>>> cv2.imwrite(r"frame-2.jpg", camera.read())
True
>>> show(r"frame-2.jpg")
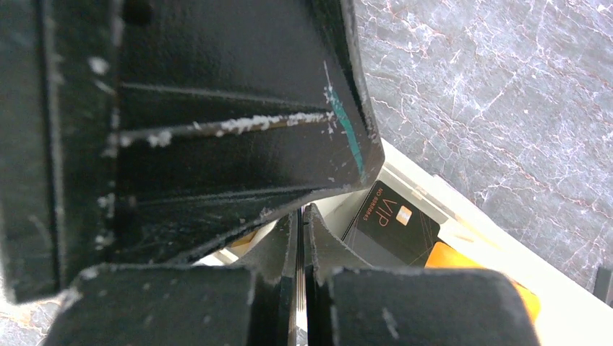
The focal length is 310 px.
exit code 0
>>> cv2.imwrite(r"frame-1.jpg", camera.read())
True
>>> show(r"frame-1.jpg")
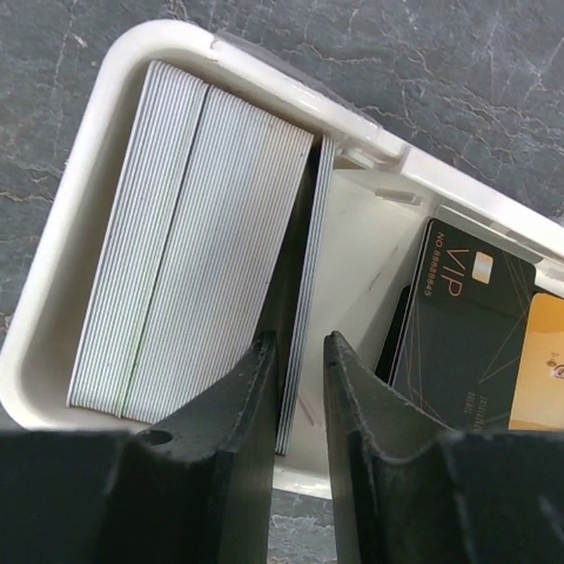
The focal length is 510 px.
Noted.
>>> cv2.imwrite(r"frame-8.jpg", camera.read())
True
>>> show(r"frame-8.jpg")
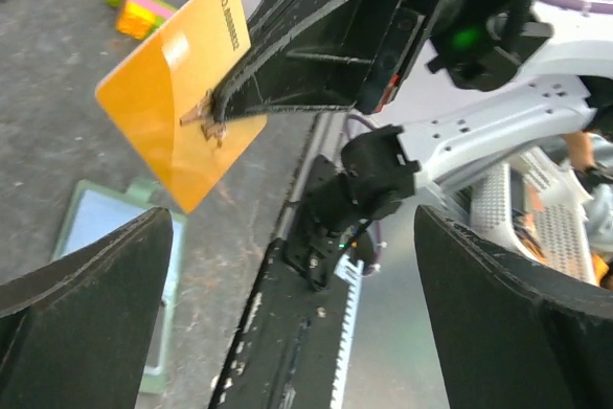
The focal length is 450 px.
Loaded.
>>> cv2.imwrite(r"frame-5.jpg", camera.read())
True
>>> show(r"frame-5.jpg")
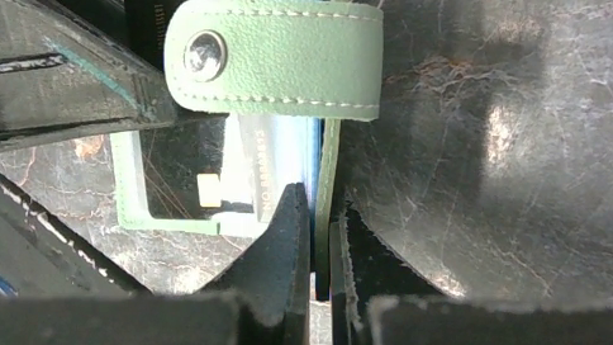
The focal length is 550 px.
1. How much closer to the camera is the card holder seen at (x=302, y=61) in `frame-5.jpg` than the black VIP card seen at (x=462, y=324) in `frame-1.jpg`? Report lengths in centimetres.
8.8
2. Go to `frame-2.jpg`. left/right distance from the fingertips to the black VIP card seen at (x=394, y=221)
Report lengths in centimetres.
right: 5.7
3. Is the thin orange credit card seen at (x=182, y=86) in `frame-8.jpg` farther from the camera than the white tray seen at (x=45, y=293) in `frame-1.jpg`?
yes
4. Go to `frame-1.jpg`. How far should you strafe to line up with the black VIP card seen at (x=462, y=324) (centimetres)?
right: 6.0
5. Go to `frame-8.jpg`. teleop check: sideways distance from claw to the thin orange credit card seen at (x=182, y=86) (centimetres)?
left: 3.4
